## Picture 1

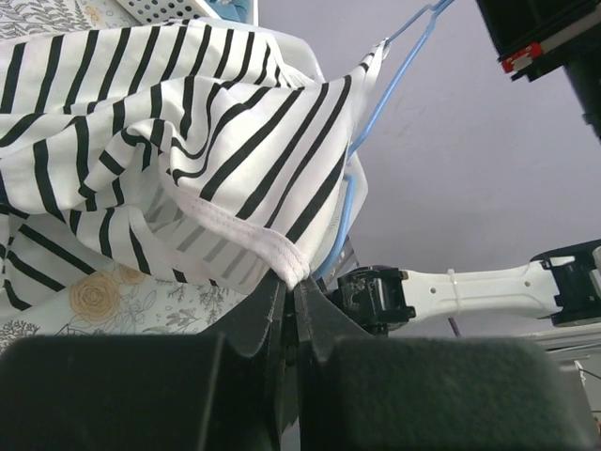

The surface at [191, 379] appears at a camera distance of 35mm.
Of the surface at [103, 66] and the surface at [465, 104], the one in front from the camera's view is the surface at [103, 66].
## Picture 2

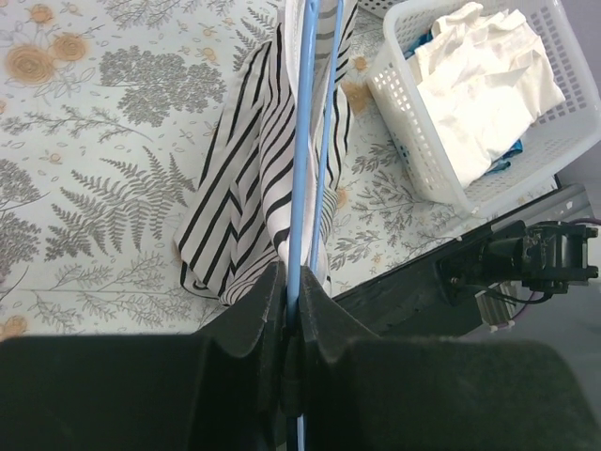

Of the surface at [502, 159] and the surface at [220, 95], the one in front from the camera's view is the surface at [220, 95].
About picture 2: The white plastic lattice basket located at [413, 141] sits 461mm from the camera.
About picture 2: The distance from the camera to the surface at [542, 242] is 446mm.
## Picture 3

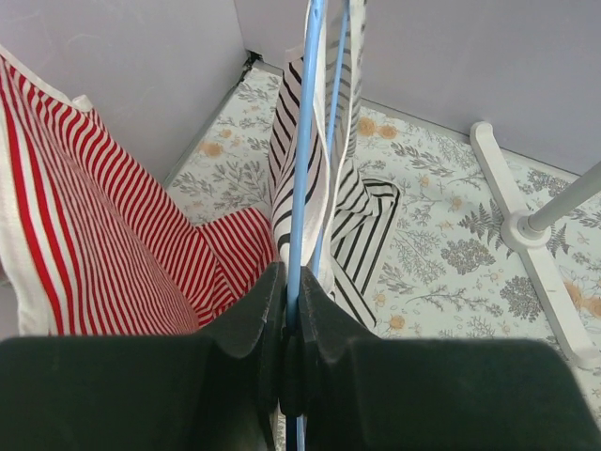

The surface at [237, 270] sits 523mm from the camera.
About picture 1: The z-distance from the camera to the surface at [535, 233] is 635mm.
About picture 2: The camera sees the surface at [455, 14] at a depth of 468mm.
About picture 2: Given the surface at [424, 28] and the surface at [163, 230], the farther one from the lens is the surface at [424, 28].
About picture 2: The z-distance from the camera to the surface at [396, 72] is 427mm.
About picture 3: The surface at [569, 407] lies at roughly 30mm from the camera.
